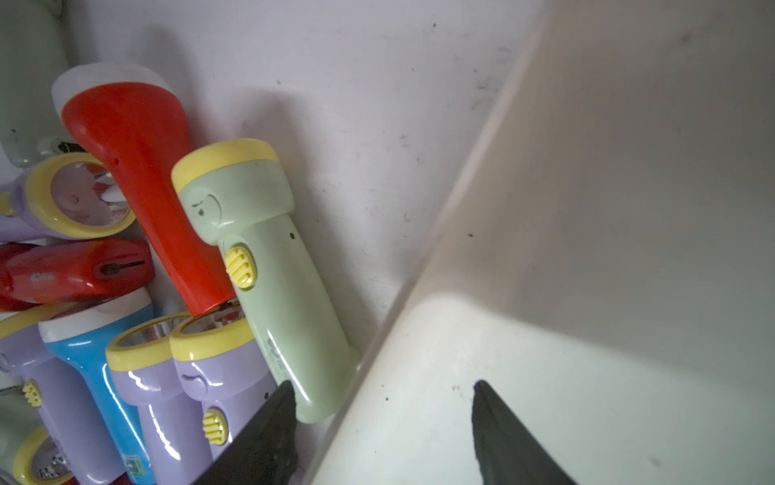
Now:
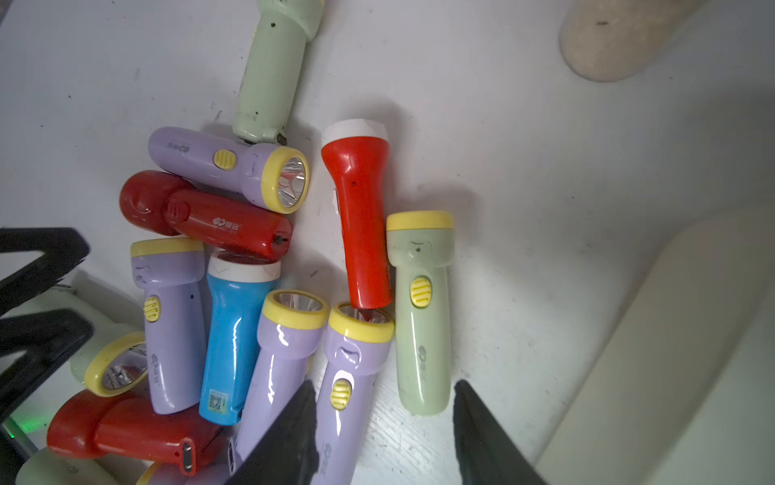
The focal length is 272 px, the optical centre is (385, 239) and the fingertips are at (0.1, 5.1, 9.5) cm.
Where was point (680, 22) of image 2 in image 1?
out of view
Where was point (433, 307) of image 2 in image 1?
[265, 280]
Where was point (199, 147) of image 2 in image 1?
out of view
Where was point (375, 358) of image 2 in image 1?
[242, 367]
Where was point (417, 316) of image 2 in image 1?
[249, 301]
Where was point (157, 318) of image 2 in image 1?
[40, 402]
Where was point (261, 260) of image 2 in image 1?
[102, 300]
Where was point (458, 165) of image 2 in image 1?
[273, 70]
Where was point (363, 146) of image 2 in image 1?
[90, 106]
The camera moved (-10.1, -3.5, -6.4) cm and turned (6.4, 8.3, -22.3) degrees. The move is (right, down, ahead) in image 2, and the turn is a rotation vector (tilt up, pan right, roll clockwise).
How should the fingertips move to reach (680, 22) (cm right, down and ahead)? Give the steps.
Match in image 1: out of view, so can't triangulate
Estimated depth ≈ 14.8 cm
Right of the camera ≈ 16.1 cm
Down from the camera ≈ -11.1 cm
From the fingertips = (right, down, depth) − fingertips = (16.1, -11.1, 14.8) − (0.1, 5.1, 9.5) = (16.0, -16.2, 5.3) cm
Between the fingers? no
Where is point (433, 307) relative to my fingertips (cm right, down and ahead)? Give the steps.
Match in image 1: (265, 280)
Lens distortion: small
Without the rotation = (265, 280) rotated by (-6.4, -8.3, 22.3) degrees = (199, 254)
Parallax in x = 199 − 433 = -234 px
Pixels from centre = 199 − 385 = -186 px
Depth = (focal length × move right − pixels from centre × move ahead) ÷ parallax = (272 × (-10.1) − (-186) × (-6.4)) ÷ (-234) = (-2747.2 − 1190.4) ÷ (-234) = -3937.6 ÷ (-234) = 16.8 cm
Right of the camera ≈ 3.0 cm
Down from the camera ≈ 3.9 cm
From the fingertips = (right, down, depth) − fingertips = (3.0, 3.9, 16.8) − (0.1, 5.1, 9.5) = (2.9, -1.2, 7.3) cm
Between the fingers? no
